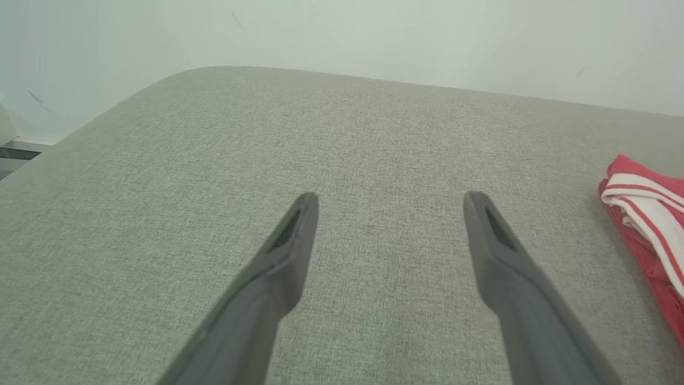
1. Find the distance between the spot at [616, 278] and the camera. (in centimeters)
19.4 centimetres.
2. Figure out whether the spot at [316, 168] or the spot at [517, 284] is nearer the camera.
The spot at [517, 284].
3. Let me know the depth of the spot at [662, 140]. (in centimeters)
32.9 centimetres.
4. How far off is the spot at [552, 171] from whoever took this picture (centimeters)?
27.2 centimetres.
